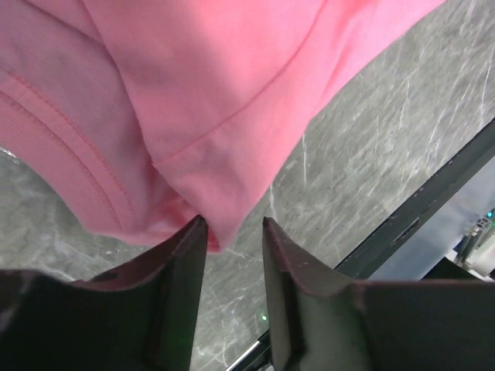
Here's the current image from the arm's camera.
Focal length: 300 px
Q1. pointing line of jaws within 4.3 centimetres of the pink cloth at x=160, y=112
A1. No

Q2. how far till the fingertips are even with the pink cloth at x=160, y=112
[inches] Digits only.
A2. 0.6

